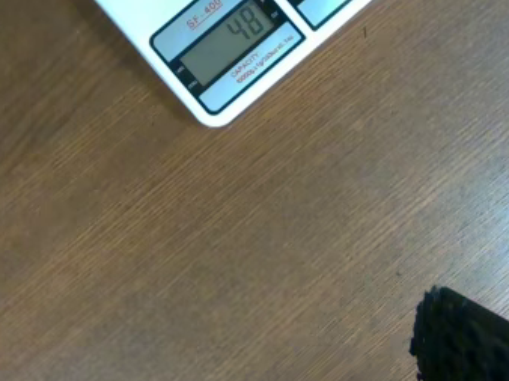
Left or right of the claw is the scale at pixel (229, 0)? Right
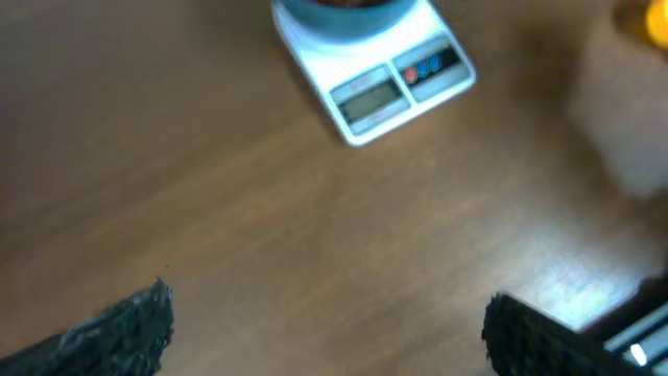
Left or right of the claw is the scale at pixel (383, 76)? Right
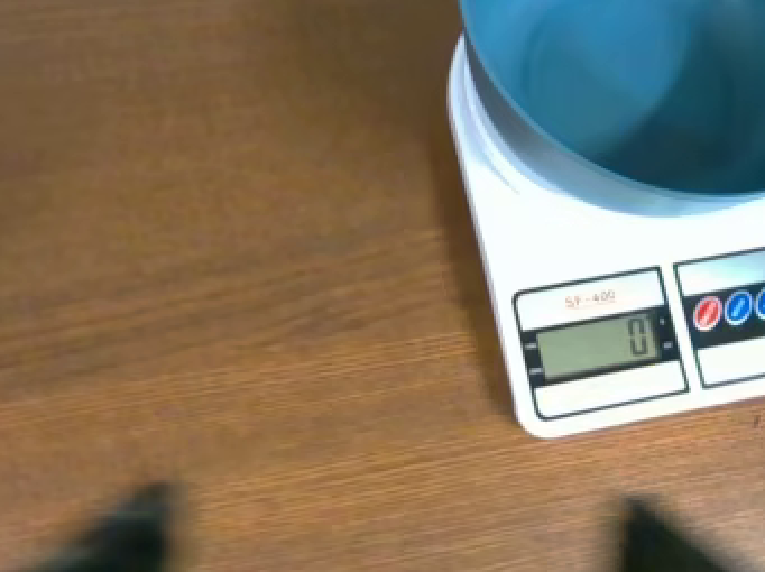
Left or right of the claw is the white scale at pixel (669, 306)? Right
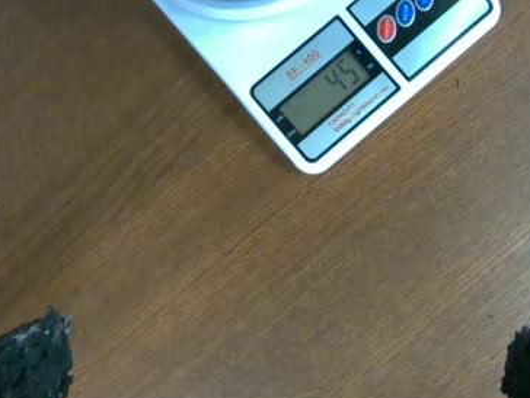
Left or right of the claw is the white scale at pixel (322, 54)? Right
